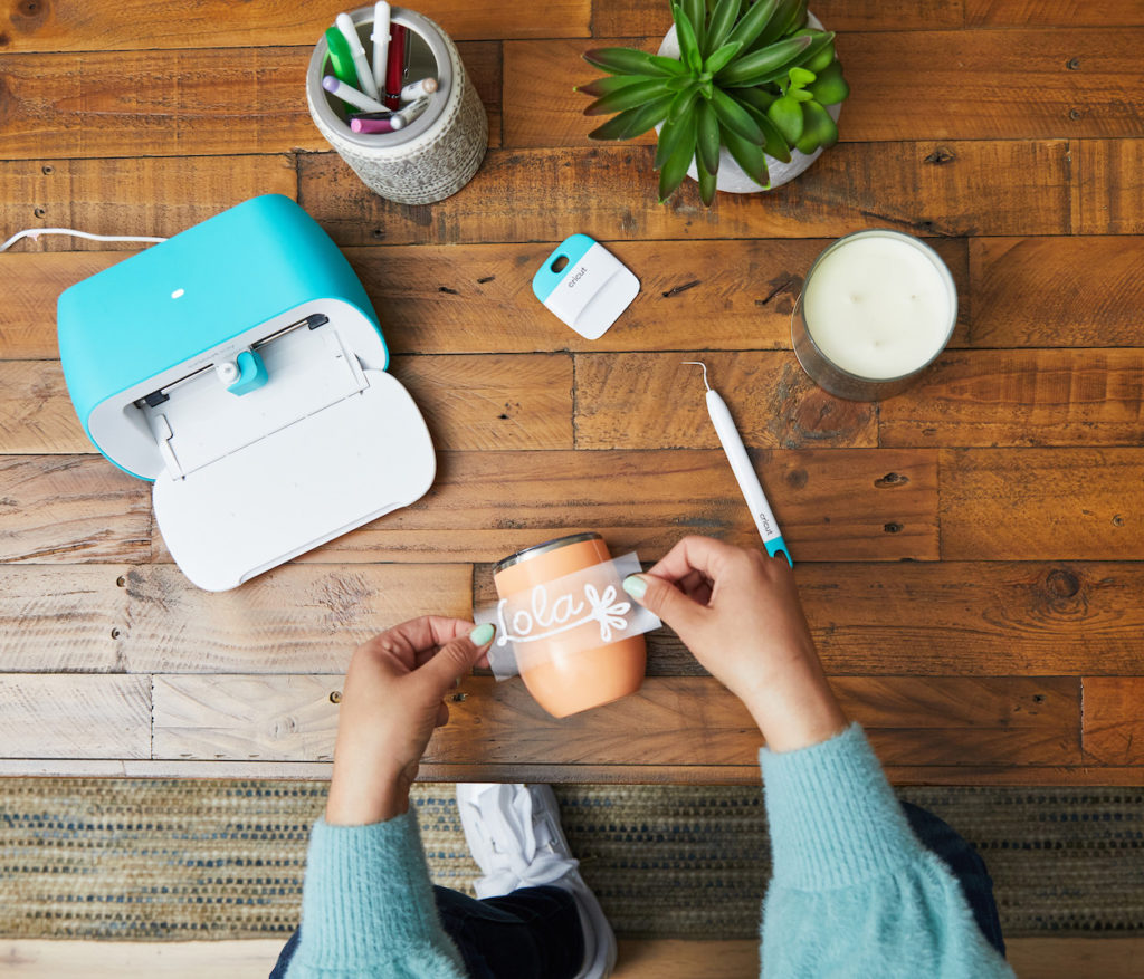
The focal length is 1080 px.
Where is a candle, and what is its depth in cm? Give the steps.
Location: (874, 314)
Endpoints: (819, 384), (926, 245)
Size in pixels = √((926 − 819)² + (384 − 245)²) = 175 px
Real size ≈ 12.0 cm
Distance from the camera = focal length × real size / size in pixels = 1080 × 12.0 / 175 = 74.1 cm
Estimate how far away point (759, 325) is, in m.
0.818
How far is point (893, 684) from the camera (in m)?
0.798
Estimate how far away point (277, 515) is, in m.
0.804
